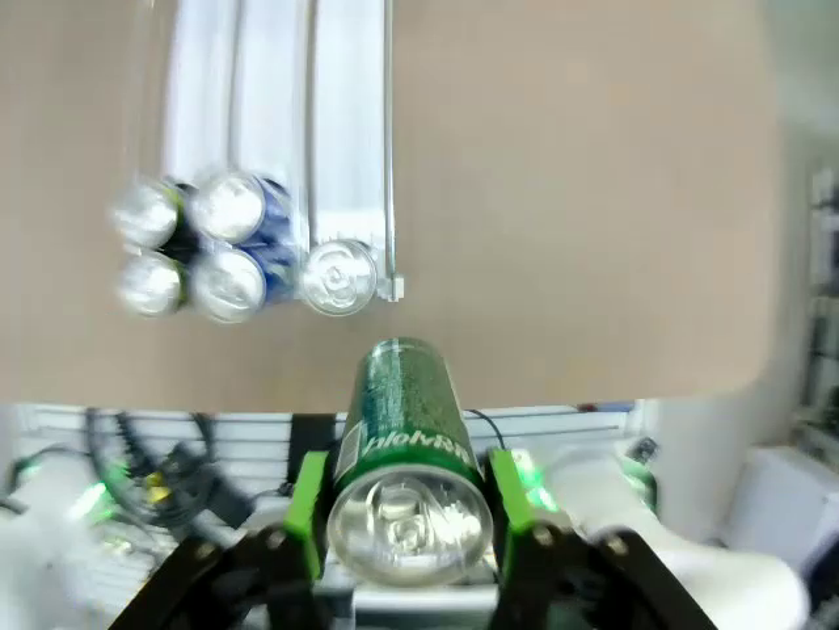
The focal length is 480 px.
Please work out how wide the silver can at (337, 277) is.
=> Maybe 5.2 centimeters.
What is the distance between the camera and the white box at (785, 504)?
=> Maybe 137.0 centimeters.
